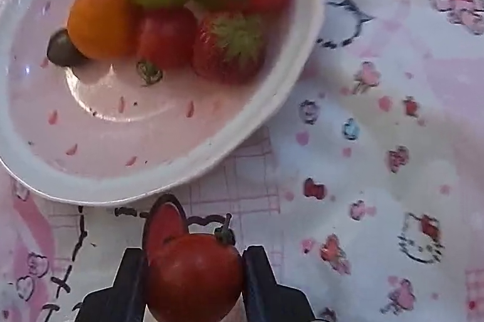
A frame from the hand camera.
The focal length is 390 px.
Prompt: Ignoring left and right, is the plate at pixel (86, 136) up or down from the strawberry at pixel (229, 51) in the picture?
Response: down

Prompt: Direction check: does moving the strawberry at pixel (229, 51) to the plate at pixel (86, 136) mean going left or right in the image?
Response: left

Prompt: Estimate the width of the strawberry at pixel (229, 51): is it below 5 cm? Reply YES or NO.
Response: YES

